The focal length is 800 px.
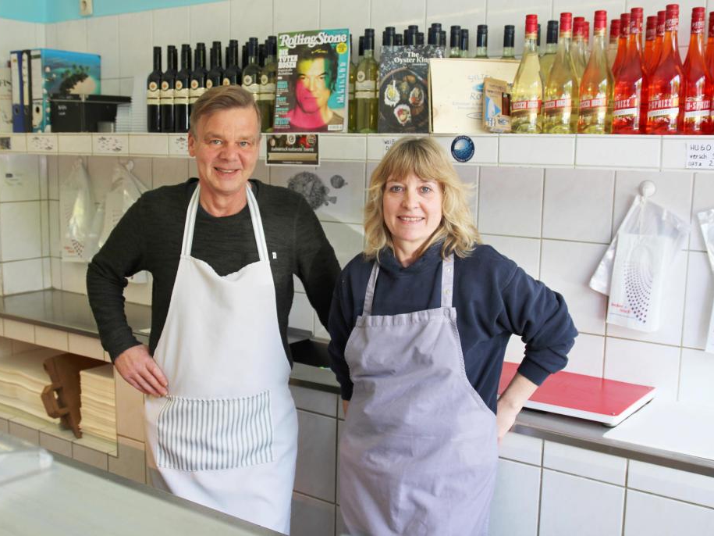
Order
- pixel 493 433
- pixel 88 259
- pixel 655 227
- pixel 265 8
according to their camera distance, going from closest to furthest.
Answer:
pixel 493 433 → pixel 655 227 → pixel 265 8 → pixel 88 259

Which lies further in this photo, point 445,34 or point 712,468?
point 445,34

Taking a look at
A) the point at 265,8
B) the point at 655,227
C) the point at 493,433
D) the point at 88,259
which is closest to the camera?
the point at 493,433

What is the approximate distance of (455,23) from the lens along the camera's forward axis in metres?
2.36

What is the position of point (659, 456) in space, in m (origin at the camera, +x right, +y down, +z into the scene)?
(0.64, 0.40, 1.71)

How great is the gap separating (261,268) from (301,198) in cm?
21

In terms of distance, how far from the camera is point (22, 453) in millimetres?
1262

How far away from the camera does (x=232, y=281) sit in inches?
72.7

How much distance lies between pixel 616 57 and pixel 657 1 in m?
0.20

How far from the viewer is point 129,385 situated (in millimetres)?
2655

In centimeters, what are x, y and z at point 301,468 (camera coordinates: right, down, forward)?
(-16, 58, 230)

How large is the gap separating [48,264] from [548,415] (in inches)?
96.8

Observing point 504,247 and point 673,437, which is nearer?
point 673,437

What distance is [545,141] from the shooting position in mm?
1850

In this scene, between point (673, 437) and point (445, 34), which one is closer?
point (673, 437)

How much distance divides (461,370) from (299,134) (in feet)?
3.16

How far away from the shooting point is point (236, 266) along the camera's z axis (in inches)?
73.9

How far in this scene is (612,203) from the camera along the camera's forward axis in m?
2.16

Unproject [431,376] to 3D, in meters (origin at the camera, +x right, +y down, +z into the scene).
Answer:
(0.15, 0.21, 1.59)

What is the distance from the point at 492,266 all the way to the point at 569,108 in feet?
1.75

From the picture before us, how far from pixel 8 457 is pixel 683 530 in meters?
1.35

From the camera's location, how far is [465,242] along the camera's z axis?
63.5 inches

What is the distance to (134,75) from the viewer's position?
10.2 ft
